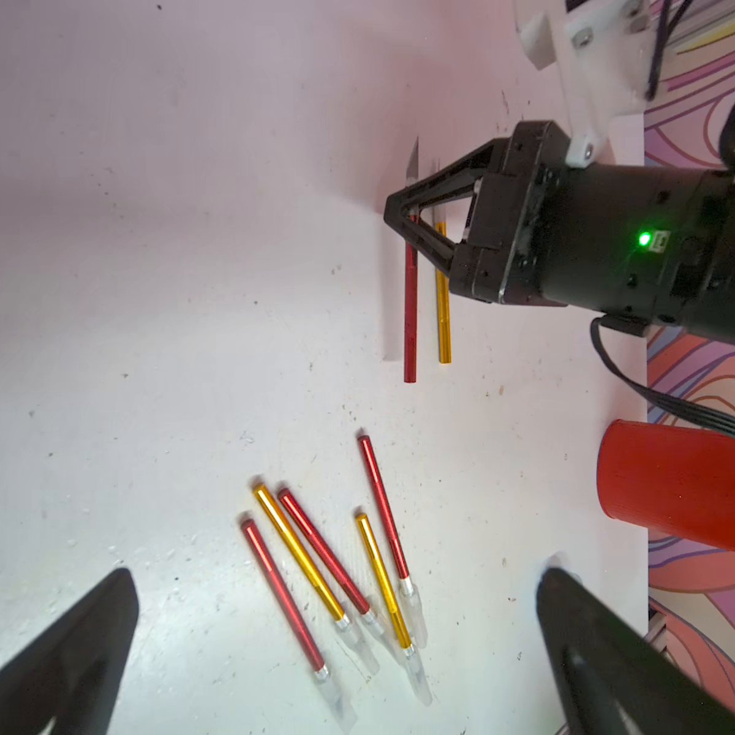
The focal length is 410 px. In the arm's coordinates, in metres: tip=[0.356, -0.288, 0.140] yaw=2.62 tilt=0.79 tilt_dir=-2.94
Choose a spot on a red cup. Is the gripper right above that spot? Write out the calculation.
Red cup: at (686, 483)
Where the gripper would land: (178, 481)
Gap right in the picture ≈ 0.433 m
Gap up in the picture ≈ -0.050 m
Picture right, in the arm's axes = (cos(yaw), sin(yaw)) = (cos(2.62), sin(2.62)) = (-0.867, 0.498)
Picture up, in the arm's axes = (-sin(yaw), cos(yaw)) = (-0.498, -0.867)
Move = gap right × picture right + gap up × picture up = 0.433 × (-0.867, 0.498) + (-0.050) × (-0.498, -0.867) = (-0.351, 0.259) m
Target = tip + move = (0.356, -0.288) + (-0.351, 0.259) = (0.005, -0.029) m
Distance to move = √((-0.351)² + 0.259²) = 0.436 m
Lined up (within 0.02 m)? 0.436 ≥ 0.02, so no
